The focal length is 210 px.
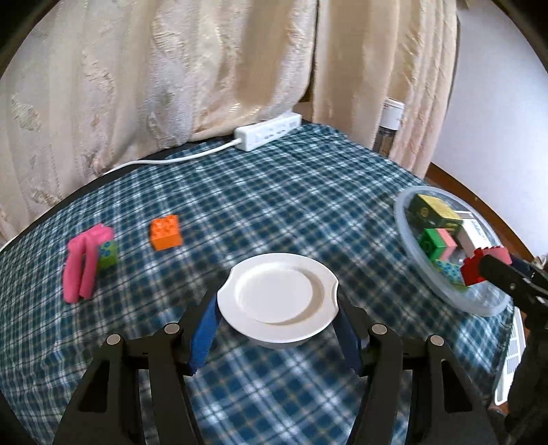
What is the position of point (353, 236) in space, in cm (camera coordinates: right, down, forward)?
(9.2, 0.5, 23.4)

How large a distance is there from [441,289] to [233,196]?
270 mm

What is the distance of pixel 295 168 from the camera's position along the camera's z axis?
33.6cm

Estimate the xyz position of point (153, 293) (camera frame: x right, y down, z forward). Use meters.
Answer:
(-0.116, 0.059, 0.173)

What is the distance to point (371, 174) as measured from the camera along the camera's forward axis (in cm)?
33.3

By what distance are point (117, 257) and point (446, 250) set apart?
388 mm

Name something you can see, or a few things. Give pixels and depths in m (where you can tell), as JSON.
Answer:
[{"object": "pink strip", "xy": [73, 271]}, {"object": "small white plate", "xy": [277, 296], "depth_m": 0.107}, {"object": "orange brick", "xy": [166, 233], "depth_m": 0.202}, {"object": "small green brick", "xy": [108, 255], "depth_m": 0.182}, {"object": "white power strip", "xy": [267, 132], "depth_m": 0.390}]

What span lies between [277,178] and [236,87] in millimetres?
253

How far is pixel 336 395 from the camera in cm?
11.9

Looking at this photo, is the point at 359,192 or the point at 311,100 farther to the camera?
the point at 311,100

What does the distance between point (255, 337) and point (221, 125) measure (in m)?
0.398

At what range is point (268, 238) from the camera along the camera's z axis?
8.99 inches

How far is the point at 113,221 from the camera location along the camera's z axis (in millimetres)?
237

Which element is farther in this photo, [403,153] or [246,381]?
[403,153]

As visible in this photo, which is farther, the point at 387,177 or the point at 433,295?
the point at 387,177

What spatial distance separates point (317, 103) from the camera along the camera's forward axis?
0.500 metres

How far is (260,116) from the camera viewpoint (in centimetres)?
35.2

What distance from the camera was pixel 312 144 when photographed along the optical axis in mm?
401
